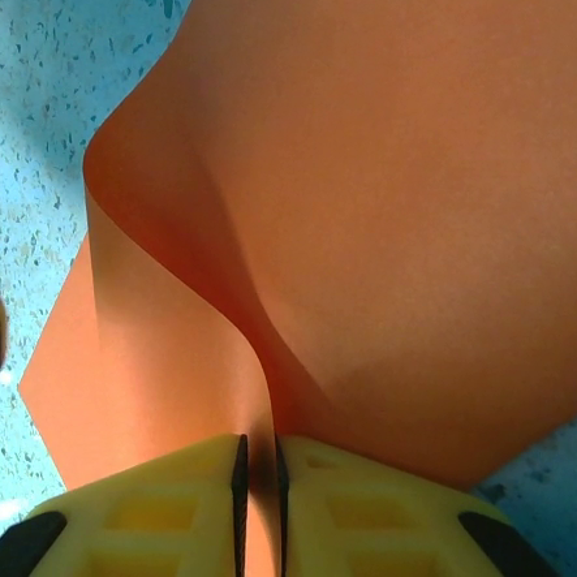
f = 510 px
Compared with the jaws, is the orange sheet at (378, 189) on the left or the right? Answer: Right, I think.
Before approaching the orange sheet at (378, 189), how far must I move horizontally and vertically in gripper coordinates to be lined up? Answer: Move 1.8 centimetres to the right and 4.8 centimetres up.
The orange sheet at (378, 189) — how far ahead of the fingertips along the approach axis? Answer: I'd say 0.9 centimetres.
